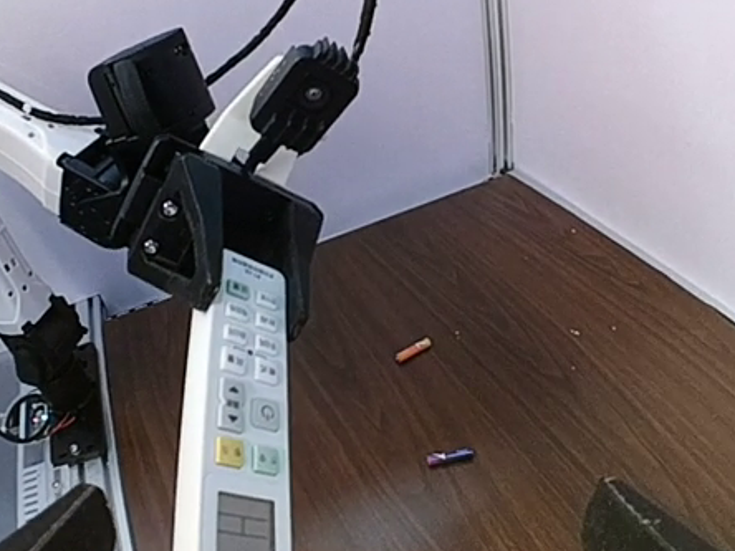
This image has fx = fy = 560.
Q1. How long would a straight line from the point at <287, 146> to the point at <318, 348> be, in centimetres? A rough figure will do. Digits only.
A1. 43

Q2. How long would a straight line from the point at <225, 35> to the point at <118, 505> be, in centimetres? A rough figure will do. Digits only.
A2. 59

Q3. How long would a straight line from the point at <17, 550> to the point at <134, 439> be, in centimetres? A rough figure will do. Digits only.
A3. 57

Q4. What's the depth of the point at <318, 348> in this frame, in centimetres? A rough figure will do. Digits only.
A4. 67

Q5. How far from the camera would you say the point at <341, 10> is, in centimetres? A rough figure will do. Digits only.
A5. 73

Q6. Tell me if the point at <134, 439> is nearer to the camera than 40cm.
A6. No.

